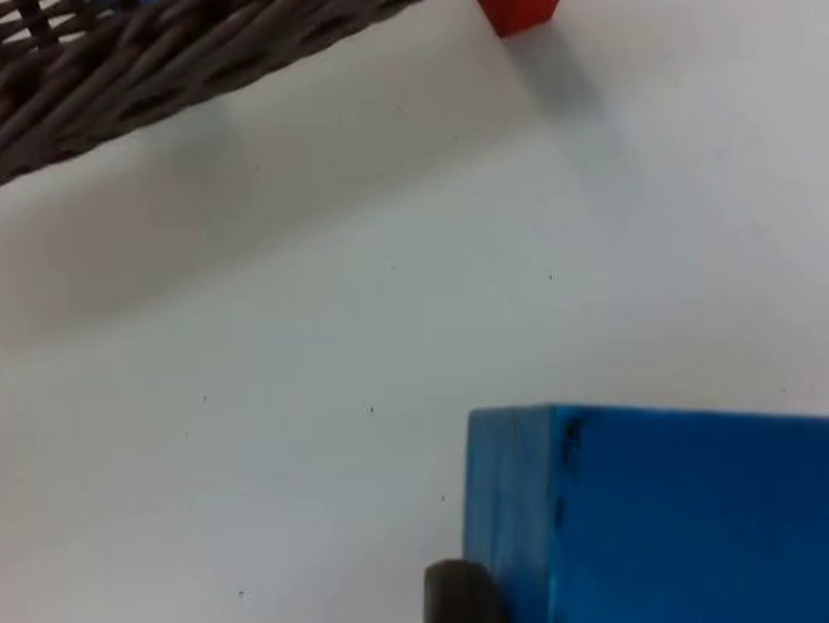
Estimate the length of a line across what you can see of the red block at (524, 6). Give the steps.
Actual size ≈ 3.4 cm
Endpoints: (479, 6), (557, 6)
Size in the image = 557 − 479 = 78 px
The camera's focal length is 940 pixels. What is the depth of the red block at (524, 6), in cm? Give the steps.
Depth = focal length × actual size ÷ size in the image = 940 × 3.4 ÷ 78 = 41.0 cm
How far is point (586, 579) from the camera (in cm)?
8.9
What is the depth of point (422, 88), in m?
0.409
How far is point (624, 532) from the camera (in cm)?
9.1
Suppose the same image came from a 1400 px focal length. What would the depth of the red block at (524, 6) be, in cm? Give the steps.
Depth = focal length × actual size ÷ size in the image = 1400 × 3.4 ÷ 78 = 61.0 cm
